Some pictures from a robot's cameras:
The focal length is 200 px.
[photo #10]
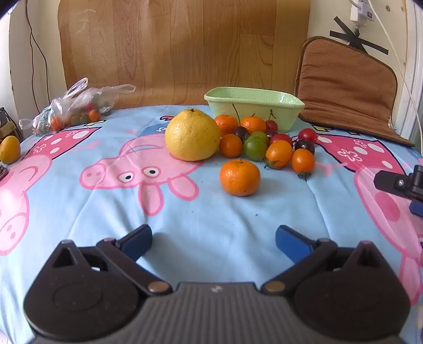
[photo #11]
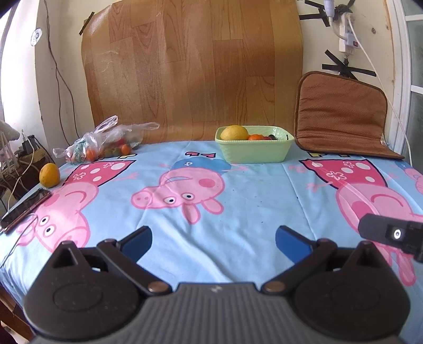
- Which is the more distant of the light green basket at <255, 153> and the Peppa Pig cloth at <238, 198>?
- the light green basket
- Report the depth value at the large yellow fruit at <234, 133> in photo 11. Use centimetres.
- 36 cm
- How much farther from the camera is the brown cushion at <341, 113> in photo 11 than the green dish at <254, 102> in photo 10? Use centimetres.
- 22 cm
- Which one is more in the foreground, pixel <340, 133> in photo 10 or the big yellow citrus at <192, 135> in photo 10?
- the big yellow citrus at <192, 135> in photo 10
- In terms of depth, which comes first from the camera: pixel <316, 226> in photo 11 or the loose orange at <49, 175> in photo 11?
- pixel <316, 226> in photo 11
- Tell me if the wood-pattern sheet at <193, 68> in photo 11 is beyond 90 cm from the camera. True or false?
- false
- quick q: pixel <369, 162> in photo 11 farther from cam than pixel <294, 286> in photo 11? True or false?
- true
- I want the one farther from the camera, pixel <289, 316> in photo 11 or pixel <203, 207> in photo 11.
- pixel <203, 207> in photo 11
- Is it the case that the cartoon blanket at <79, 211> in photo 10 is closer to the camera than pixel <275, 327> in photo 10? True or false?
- false
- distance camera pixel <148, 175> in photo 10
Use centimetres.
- 18 cm
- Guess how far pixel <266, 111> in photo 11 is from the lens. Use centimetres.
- 50 cm
